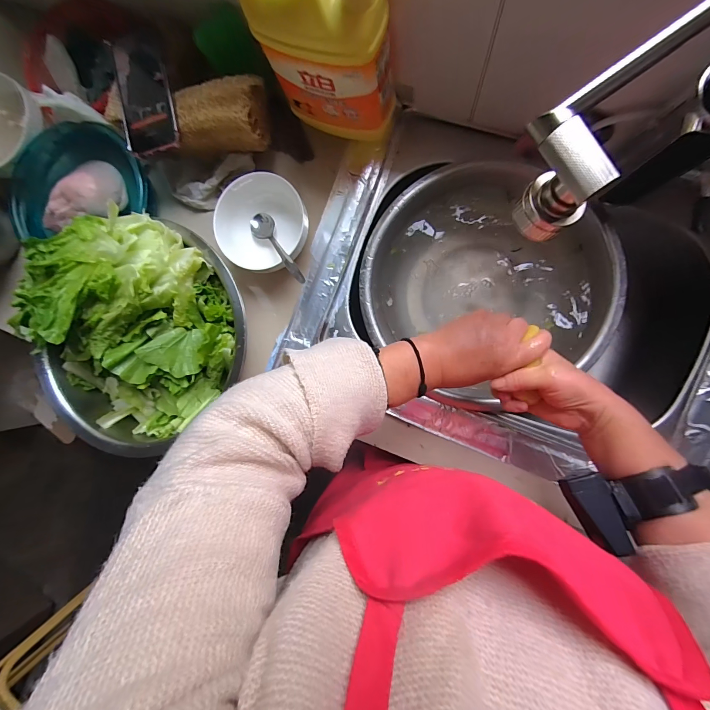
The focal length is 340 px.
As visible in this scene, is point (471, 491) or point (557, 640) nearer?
point (557, 640)

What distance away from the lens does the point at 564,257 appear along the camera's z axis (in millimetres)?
499

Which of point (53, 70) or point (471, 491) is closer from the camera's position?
point (471, 491)

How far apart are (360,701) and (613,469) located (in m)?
0.29

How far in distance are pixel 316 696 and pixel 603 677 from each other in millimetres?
136

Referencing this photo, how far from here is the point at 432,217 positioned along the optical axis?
0.55m

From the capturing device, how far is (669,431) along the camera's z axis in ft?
1.50

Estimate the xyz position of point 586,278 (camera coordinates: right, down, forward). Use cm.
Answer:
(33.5, -11.0, 49.6)

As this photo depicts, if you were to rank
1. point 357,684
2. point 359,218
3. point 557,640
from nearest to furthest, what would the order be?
point 357,684, point 557,640, point 359,218

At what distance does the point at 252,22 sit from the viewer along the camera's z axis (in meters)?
0.36

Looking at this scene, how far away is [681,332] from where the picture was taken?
0.50 m

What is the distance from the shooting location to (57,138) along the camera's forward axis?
54.5 centimetres

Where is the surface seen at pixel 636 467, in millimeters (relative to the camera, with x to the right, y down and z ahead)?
(250, 100, 305)

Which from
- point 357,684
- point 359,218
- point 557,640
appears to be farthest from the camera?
point 359,218

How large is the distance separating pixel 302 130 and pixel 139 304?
35.0 centimetres

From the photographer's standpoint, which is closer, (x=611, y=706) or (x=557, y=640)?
(x=611, y=706)

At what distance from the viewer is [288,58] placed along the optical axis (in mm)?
379

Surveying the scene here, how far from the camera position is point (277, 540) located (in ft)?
0.73

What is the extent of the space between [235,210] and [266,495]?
426 millimetres

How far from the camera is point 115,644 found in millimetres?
147

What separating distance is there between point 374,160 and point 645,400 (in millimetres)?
569

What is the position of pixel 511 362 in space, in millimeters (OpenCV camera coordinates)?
(158, 7, 345)

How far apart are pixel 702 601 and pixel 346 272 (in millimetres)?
488
